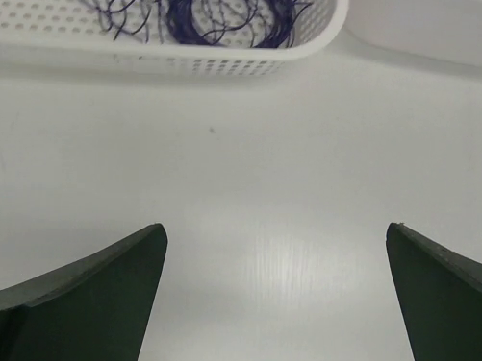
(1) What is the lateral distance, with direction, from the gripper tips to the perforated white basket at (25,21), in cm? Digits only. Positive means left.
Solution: +23.4
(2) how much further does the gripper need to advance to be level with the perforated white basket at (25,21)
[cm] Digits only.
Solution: 25.7
